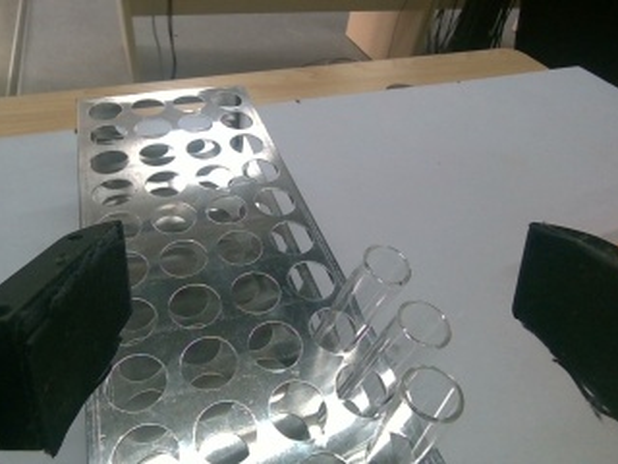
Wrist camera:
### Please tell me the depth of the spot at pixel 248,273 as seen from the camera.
0.166 metres

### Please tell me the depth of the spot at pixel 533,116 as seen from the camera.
0.451 metres

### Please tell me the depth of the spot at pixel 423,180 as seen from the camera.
0.350 metres

